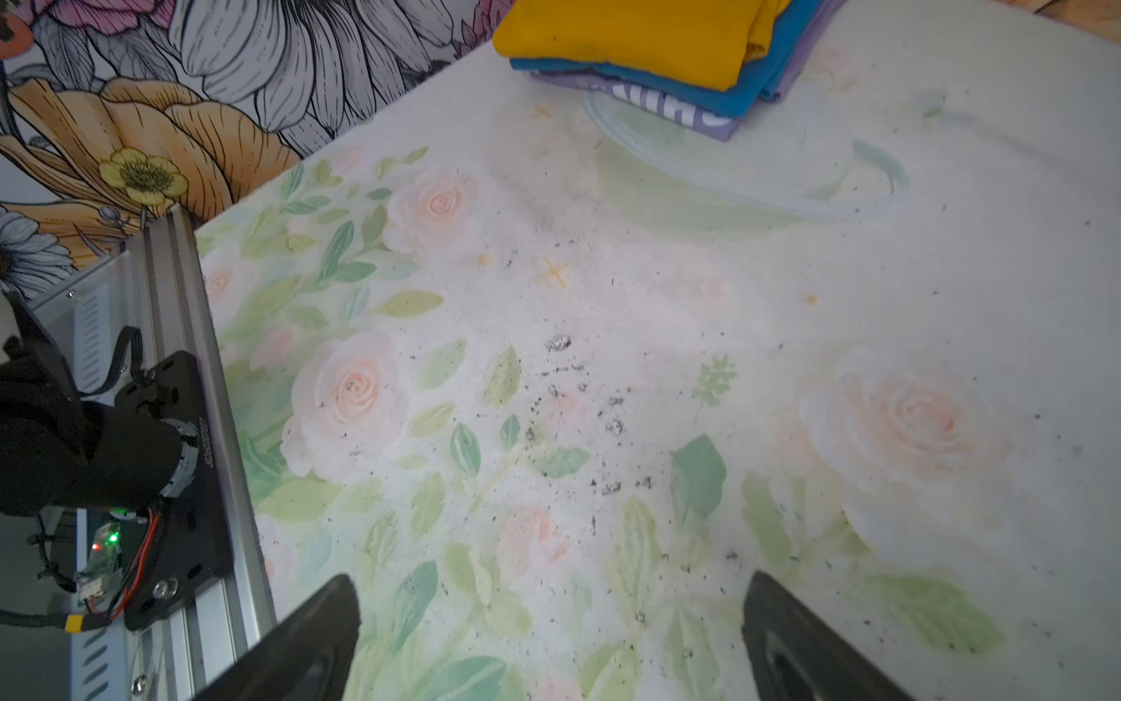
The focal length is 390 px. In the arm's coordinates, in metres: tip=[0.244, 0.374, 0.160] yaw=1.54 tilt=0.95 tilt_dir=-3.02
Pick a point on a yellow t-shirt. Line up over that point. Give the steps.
Yellow t-shirt: at (637, 30)
Going straight down, the gripper lands at: (600, 584)
Gap right in the picture ≈ 0.059 m
Gap up in the picture ≈ 0.349 m
Picture right, in the arm's axes = (cos(yaw), sin(yaw)) = (cos(1.54), sin(1.54)) = (0.031, 1.000)
Picture up, in the arm's axes = (-sin(yaw), cos(yaw)) = (-1.000, 0.031)
Move = gap right * picture right + gap up * picture up = 0.059 * (0.031, 1.000) + 0.349 * (-1.000, 0.031) = (-0.347, 0.070) m
Goal = tip + move = (0.244, 0.374) + (-0.347, 0.070) = (-0.103, 0.444) m
Distance to move = sqrt((-0.347)^2 + 0.070^2) = 0.354 m
Already lined up (within 0.02 m)? 0.354 >= 0.02, so no
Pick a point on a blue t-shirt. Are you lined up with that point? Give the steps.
Blue t-shirt: at (745, 86)
Going straight down, the gripper lands at: (600, 584)
Gap right in the picture ≈ 0.137 m
Gap up in the picture ≈ 0.318 m
Picture right, in the arm's axes = (cos(yaw), sin(yaw)) = (cos(1.54), sin(1.54)) = (0.031, 1.000)
Picture up, in the arm's axes = (-sin(yaw), cos(yaw)) = (-1.000, 0.031)
Move = gap right * picture right + gap up * picture up = 0.137 * (0.031, 1.000) + 0.318 * (-1.000, 0.031) = (-0.314, 0.147) m
Goal = tip + move = (0.244, 0.374) + (-0.314, 0.147) = (-0.070, 0.521) m
Distance to move = sqrt((-0.314)^2 + 0.147^2) = 0.347 m
Lined up (within 0.02 m)? 0.347 >= 0.02, so no
